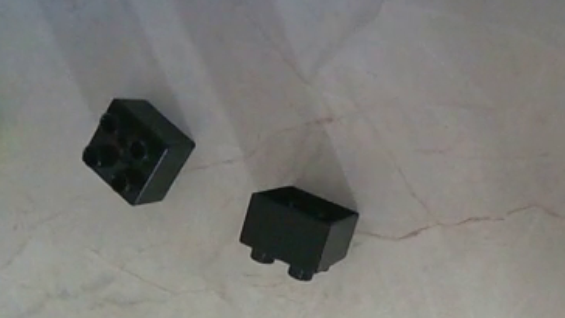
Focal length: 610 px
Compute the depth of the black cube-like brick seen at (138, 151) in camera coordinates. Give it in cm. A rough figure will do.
About 24 cm.

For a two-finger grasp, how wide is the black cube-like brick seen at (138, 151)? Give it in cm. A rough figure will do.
Around 4 cm, I'd say.

